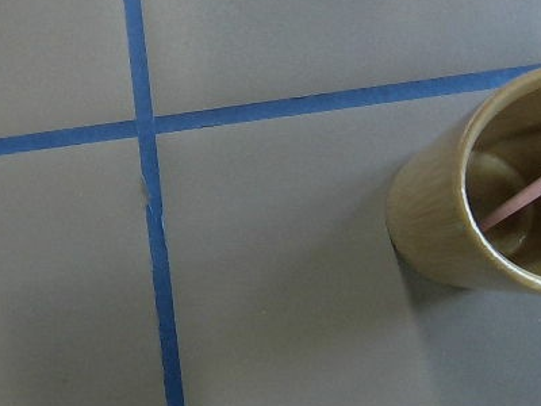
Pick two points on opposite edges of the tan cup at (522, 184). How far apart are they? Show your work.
Physical size ≈ 7.6 cm
Endpoints: (522, 76), (522, 288)
Size in pixels = 288 - 76 = 212 px
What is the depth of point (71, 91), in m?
0.37
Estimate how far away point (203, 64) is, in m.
0.36
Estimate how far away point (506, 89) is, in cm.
22.5
